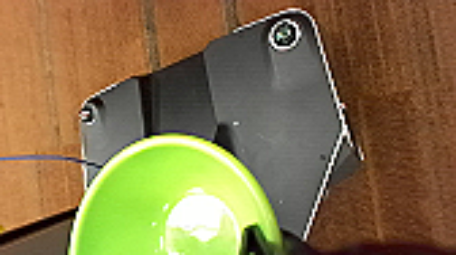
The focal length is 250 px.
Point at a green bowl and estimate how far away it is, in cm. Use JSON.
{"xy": [172, 204], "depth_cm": 17.1}
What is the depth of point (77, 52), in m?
1.082
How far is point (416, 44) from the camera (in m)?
0.596
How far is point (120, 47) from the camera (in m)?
0.971
